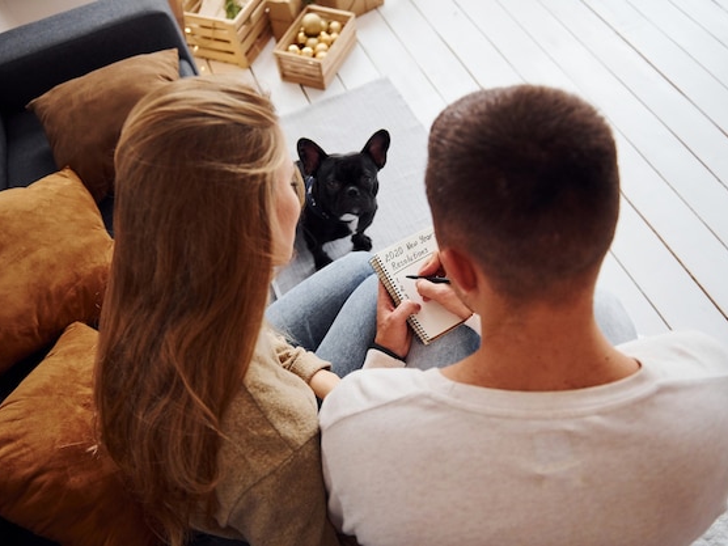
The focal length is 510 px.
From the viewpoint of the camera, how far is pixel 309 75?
237 centimetres

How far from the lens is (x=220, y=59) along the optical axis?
8.52 feet

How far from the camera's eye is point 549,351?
61cm

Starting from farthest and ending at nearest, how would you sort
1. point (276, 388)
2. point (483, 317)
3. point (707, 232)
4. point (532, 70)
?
point (532, 70)
point (707, 232)
point (276, 388)
point (483, 317)

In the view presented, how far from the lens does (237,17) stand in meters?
2.37

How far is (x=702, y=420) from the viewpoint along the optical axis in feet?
1.89

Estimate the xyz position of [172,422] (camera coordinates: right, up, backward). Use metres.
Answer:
(-0.27, -0.21, -0.73)

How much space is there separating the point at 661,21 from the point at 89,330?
109 inches

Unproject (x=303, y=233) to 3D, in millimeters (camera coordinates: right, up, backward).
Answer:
(-236, 152, -1976)

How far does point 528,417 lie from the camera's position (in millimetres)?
577

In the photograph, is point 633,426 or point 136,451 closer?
point 633,426

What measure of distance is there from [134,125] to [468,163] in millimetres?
452

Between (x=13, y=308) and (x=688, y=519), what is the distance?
141cm

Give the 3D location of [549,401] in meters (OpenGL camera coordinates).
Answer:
(0.21, -0.15, -0.58)

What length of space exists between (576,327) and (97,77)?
1771 millimetres

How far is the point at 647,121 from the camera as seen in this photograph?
6.93 feet

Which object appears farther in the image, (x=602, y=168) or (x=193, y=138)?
(x=193, y=138)

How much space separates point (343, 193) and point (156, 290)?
0.93 m

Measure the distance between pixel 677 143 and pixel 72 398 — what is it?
7.38ft

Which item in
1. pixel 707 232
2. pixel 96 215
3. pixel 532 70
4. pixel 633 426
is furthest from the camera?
pixel 532 70

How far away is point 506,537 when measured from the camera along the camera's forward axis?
0.57m

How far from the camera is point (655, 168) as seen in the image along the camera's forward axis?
198cm

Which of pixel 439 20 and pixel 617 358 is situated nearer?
pixel 617 358
